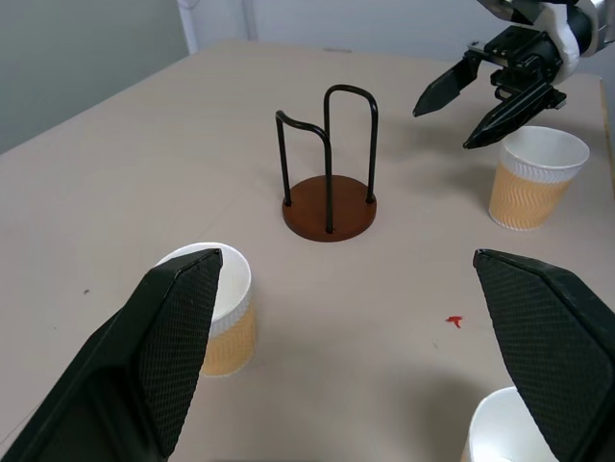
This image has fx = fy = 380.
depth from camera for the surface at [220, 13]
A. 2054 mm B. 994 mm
B.
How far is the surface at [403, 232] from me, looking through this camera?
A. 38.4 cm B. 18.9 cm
A.
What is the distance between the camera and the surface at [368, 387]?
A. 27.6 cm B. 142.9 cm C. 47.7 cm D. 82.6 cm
A.
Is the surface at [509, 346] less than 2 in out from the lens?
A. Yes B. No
B.
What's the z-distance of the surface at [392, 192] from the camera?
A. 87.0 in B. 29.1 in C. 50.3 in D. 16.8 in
D.
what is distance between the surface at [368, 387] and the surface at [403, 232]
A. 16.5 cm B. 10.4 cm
A.
